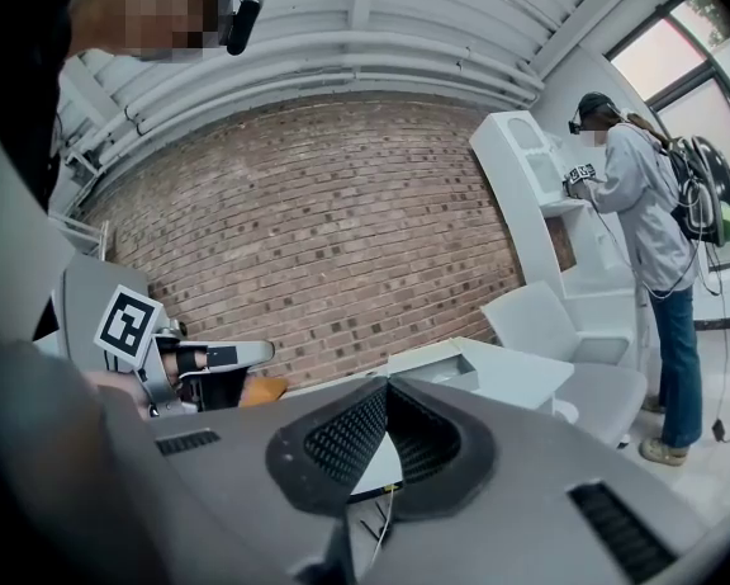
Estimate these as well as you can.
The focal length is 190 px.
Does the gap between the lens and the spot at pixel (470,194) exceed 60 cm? yes
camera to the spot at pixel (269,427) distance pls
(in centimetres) around 5.9 cm
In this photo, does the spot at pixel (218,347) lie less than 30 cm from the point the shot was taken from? yes
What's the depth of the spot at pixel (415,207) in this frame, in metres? around 0.987 m
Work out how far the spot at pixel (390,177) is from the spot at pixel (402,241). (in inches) around 15.8 in
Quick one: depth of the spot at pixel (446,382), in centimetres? around 43.5 cm
